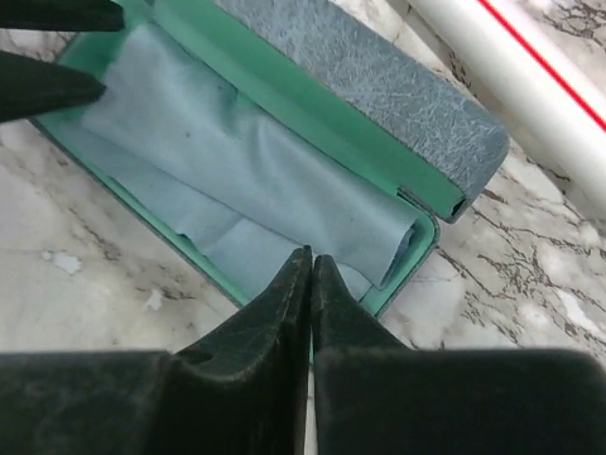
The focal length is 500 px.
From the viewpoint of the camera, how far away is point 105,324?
20.2 cm

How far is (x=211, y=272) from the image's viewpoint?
192mm

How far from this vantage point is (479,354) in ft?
0.108

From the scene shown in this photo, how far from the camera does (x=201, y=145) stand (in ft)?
0.599

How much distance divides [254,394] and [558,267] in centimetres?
15.1

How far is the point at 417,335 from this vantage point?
0.176m

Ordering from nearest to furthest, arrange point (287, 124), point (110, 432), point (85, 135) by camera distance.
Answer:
point (110, 432), point (287, 124), point (85, 135)

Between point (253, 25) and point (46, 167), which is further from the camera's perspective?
point (46, 167)

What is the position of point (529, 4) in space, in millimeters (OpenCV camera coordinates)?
(86, -85, 178)

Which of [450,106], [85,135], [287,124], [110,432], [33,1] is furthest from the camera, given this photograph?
[85,135]

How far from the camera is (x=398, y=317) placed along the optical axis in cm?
17.8

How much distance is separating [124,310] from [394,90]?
147 mm

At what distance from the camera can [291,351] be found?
0.275 feet

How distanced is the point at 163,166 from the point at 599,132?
150 millimetres

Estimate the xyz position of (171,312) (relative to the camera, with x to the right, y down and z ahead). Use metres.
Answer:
(-0.051, 0.033, 0.197)

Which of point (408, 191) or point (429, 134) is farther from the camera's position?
point (408, 191)

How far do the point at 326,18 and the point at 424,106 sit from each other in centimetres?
3.0

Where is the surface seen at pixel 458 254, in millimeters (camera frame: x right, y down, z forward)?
(56, 10, 176)

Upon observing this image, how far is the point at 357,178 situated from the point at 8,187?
15.4cm

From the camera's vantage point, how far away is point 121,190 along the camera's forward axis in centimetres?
20.4

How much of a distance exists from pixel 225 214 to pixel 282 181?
0.026 m

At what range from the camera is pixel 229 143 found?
180mm

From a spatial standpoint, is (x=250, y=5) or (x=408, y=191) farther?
(x=408, y=191)
